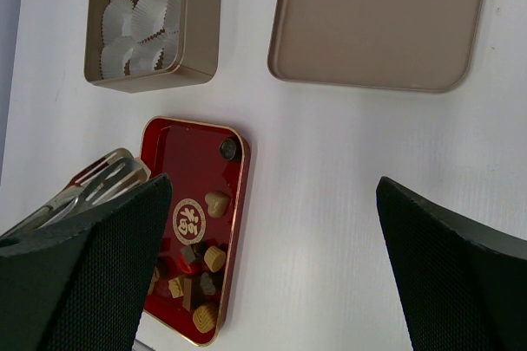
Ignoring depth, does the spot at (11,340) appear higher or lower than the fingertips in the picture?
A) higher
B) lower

B

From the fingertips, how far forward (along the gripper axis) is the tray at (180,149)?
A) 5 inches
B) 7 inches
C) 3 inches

B

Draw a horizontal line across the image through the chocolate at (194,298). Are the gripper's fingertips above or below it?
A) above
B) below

A

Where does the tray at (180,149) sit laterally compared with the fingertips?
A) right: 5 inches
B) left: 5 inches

B

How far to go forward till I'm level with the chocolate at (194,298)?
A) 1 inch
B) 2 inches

A

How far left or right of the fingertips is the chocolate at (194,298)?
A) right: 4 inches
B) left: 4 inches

B

